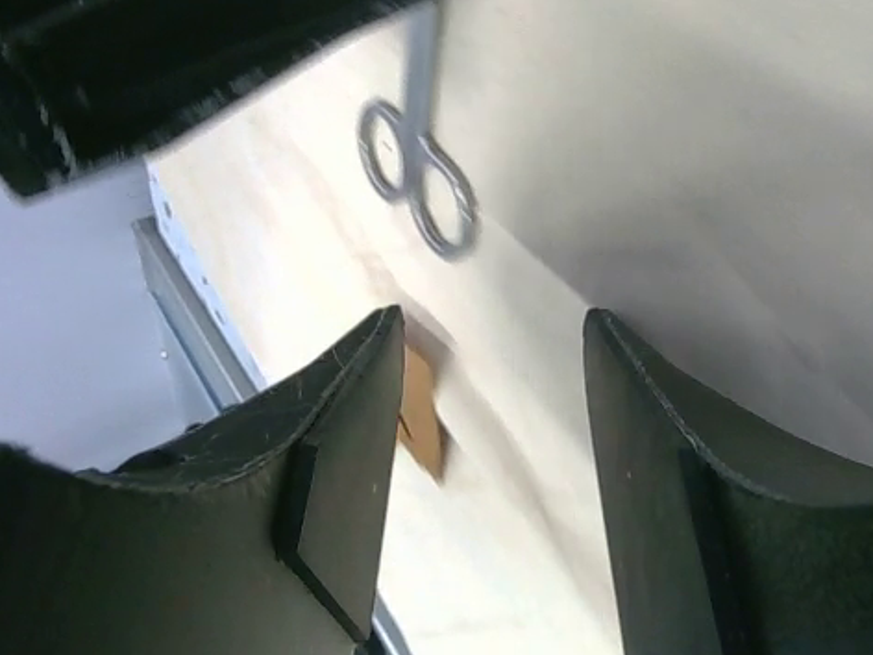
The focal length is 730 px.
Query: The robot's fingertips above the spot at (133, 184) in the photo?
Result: nope
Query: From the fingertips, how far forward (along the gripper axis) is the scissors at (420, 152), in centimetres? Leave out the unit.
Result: 5.0
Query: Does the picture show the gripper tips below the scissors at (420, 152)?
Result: yep
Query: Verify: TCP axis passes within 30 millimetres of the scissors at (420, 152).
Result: yep
